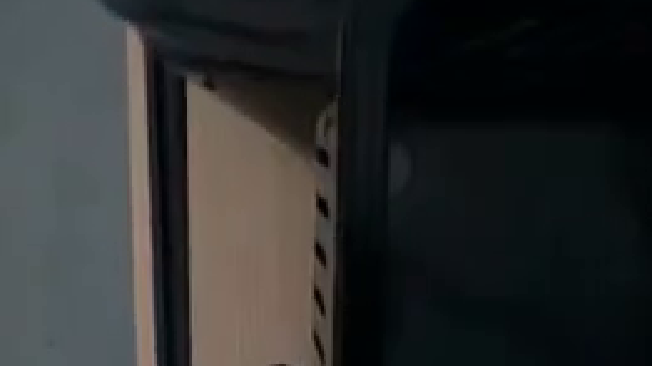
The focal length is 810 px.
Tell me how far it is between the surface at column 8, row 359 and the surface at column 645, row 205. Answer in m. 1.40 m.
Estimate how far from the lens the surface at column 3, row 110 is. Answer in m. 1.59 m.
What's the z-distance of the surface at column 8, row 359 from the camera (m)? 1.39 m.
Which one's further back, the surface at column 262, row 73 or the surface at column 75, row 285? The surface at column 75, row 285.
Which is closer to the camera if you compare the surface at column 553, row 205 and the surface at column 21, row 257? The surface at column 553, row 205.
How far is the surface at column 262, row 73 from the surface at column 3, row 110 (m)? 1.53 m.
